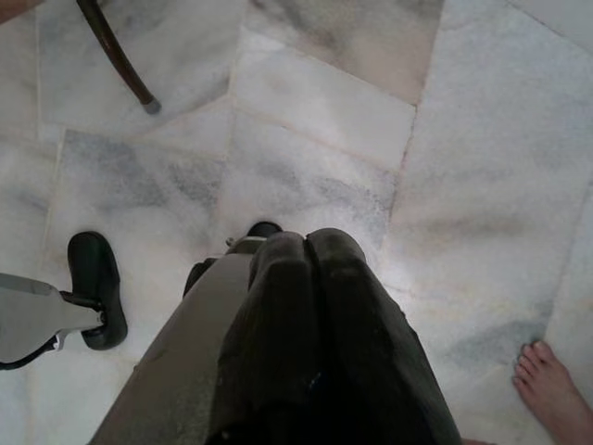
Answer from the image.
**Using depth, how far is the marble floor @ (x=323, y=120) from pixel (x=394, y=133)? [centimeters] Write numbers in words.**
twelve centimetres

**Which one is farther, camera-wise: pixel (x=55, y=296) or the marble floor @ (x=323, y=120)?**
the marble floor @ (x=323, y=120)

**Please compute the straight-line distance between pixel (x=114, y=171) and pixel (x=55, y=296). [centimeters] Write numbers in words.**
twenty-two centimetres

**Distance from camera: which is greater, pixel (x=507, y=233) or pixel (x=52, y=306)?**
pixel (x=507, y=233)

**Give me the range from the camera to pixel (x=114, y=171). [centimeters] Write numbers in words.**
sixty centimetres

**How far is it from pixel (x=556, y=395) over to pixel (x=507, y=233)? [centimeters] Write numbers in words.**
twenty-seven centimetres

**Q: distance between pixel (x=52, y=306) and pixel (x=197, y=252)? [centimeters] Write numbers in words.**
twenty-two centimetres

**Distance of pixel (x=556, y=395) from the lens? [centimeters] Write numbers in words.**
sixty centimetres

